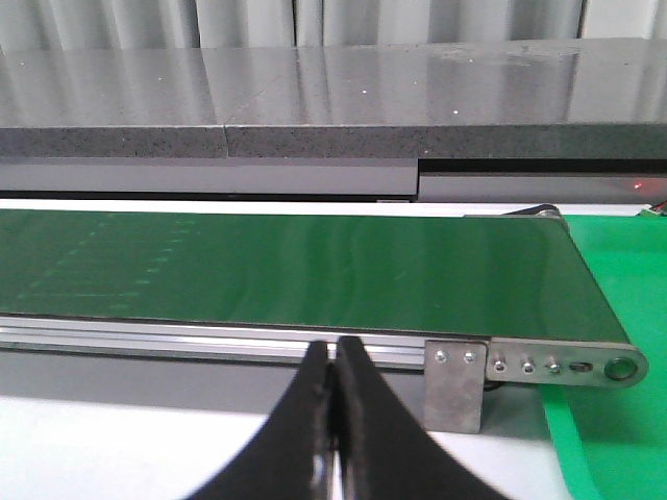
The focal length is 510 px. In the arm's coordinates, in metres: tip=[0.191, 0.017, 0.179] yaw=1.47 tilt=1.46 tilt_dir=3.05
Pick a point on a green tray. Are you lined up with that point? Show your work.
Green tray: at (610, 432)
Where the gripper would land, going straight down: below the picture
Gap right in the picture ≈ 0.154 m
Gap up in the picture ≈ 0.135 m
Picture right, in the arm's axes = (cos(yaw), sin(yaw)) = (cos(1.47), sin(1.47)) = (0.101, 0.995)
Picture up, in the arm's axes = (-sin(yaw), cos(yaw)) = (-0.995, 0.101)
Move = gap right * picture right + gap up * picture up = 0.154 * (0.101, 0.995) + 0.135 * (-0.995, 0.101) = (-0.119, 0.167) m
Target = tip + move = (0.191, 0.017) + (-0.119, 0.167) = (0.072, 0.184) m
Distance to move = sqrt((-0.119)^2 + 0.167^2) = 0.205 m
Lined up (within 0.02 m)? 0.205 >= 0.02, so no
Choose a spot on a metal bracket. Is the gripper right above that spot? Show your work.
Metal bracket: at (454, 364)
Where the gripper would land, going straight down: below the picture
Gap right in the picture ≈ 0.061 m
Gap up in the picture ≈ 0.141 m
Picture right, in the arm's axes = (cos(yaw), sin(yaw)) = (cos(1.47), sin(1.47)) = (0.101, 0.995)
Picture up, in the arm's axes = (-sin(yaw), cos(yaw)) = (-0.995, 0.101)
Move = gap right * picture right + gap up * picture up = 0.061 * (0.101, 0.995) + 0.141 * (-0.995, 0.101) = (-0.134, 0.075) m
Target = tip + move = (0.191, 0.017) + (-0.134, 0.075) = (0.057, 0.092) m
Distance to move = sqrt((-0.134)^2 + 0.075^2) = 0.154 m
Lined up (within 0.02 m)? 0.154 >= 0.02, so no
